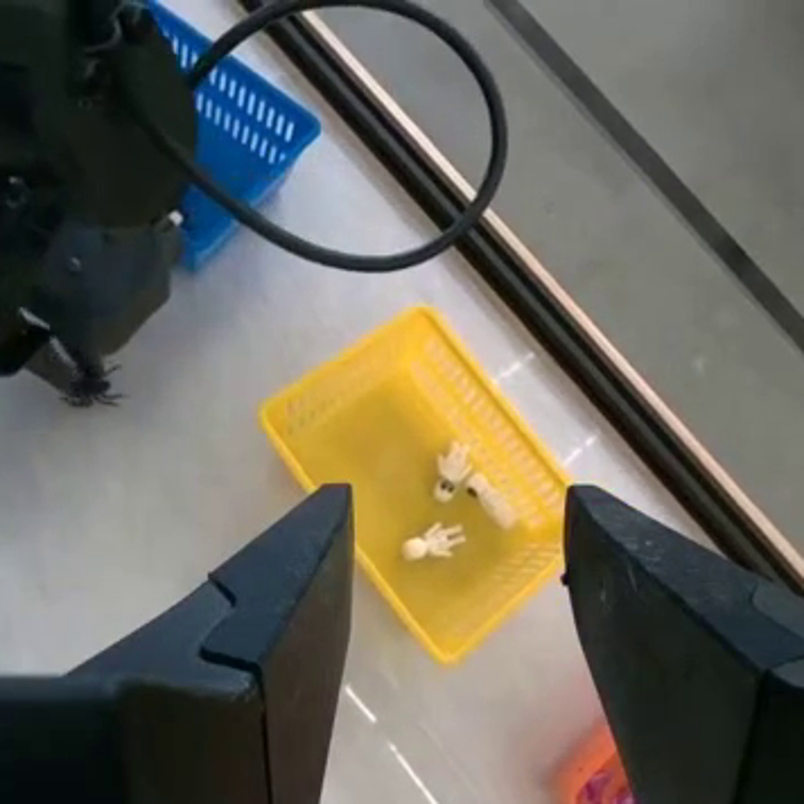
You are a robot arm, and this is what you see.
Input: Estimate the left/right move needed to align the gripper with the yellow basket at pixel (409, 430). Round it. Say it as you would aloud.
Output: left: one centimetre
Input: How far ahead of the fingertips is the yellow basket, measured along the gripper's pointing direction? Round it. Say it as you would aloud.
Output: thirty centimetres
